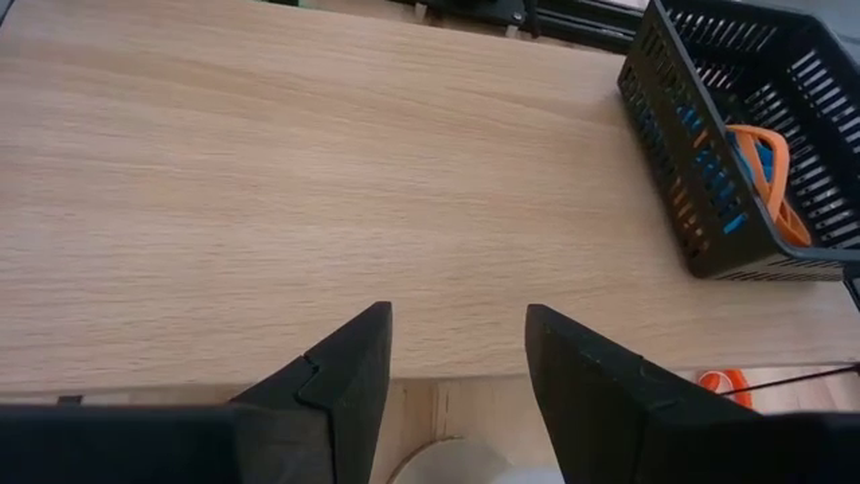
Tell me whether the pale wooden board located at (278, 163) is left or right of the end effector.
Left
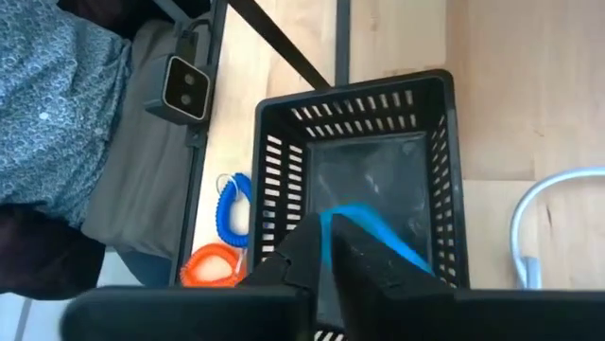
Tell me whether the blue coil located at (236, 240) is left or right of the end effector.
Left
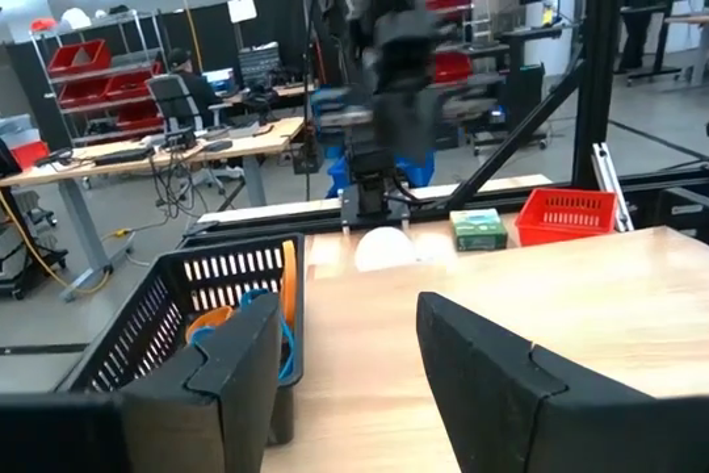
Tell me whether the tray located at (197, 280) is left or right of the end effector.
Left
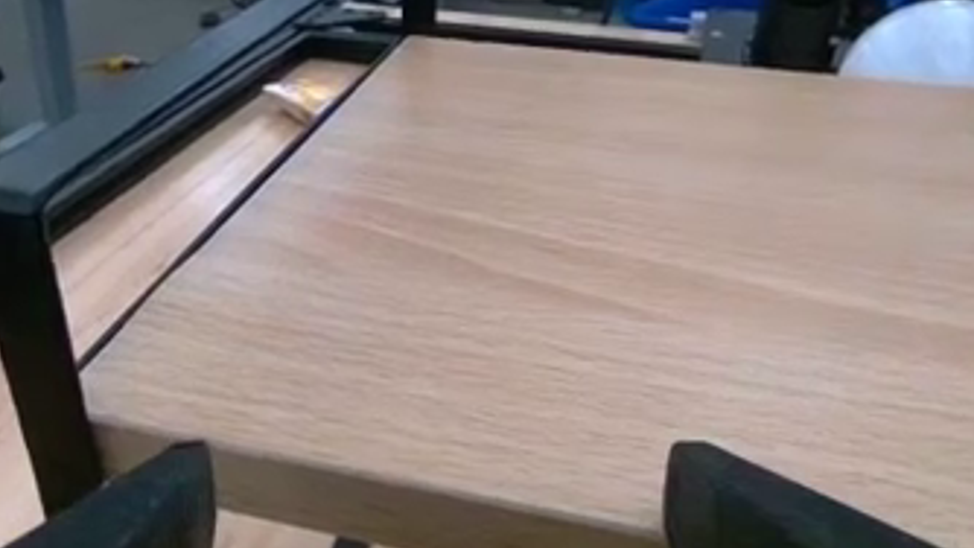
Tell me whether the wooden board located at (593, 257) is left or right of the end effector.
Right
